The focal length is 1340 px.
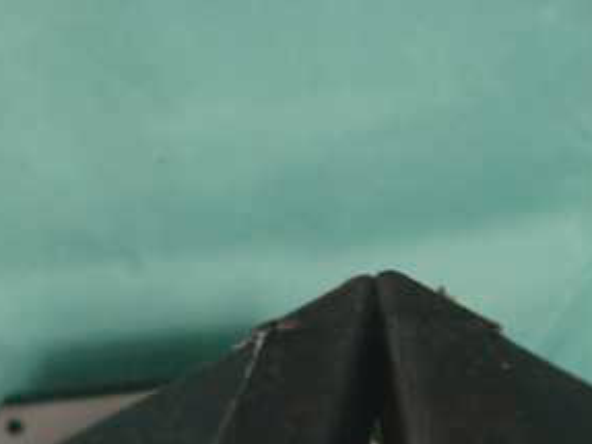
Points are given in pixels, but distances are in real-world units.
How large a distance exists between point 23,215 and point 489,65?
0.491ft

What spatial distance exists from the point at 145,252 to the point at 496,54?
0.125 metres

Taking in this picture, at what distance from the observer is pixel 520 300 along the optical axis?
433 mm

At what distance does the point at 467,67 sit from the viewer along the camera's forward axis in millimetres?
404

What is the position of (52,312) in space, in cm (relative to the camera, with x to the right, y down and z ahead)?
(-7.7, 2.9, 43.0)

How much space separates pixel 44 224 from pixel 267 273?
0.231 feet

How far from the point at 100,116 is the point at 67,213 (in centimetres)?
3.3

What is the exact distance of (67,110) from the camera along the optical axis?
40.6cm

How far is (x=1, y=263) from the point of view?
423 millimetres

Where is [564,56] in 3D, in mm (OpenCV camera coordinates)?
(81, -50, 404)

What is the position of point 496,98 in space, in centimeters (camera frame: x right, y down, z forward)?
(6.1, -3.8, 40.8)

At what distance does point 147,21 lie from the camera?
39.7 centimetres

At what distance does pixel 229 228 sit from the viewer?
0.420 metres

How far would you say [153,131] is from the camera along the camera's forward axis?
1.341 ft

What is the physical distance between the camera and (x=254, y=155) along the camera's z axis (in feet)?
1.353

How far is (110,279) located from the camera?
1.397 feet

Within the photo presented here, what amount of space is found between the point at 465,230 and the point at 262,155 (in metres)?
0.068
